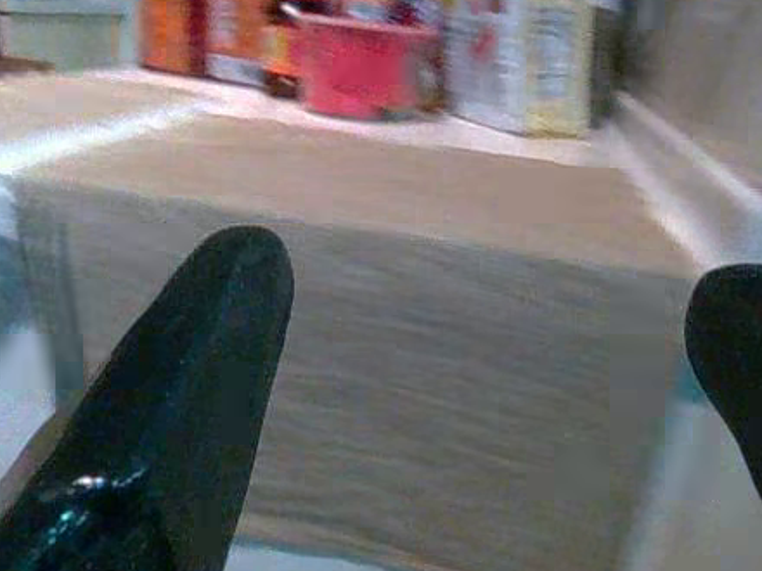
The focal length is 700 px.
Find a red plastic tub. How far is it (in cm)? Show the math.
Location: (345, 78)
Edge pixels: (302, 62), (429, 78)
Apparent size = sqrt((429 - 302)^2 + (78 - 62)^2) = 128 px
Real size: about 10.9 cm
Distance from the camera = focal length * real size / apparent size = 700 * 10.9 / 128 = 59.6 cm
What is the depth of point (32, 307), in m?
0.35
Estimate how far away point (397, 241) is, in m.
0.30
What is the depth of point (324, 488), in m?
0.36
